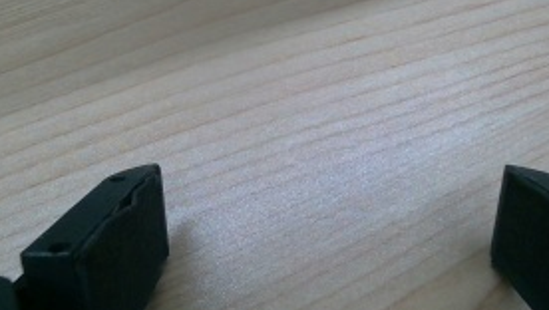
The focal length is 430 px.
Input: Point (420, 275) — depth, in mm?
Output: Around 99 millimetres
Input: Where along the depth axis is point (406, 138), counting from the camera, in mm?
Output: Around 118 millimetres
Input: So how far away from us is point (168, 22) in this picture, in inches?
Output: Around 5.6 inches
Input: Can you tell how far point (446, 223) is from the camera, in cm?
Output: Around 10.6 centimetres
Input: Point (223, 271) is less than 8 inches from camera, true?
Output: Yes
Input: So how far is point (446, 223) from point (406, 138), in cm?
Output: Around 2.6 centimetres
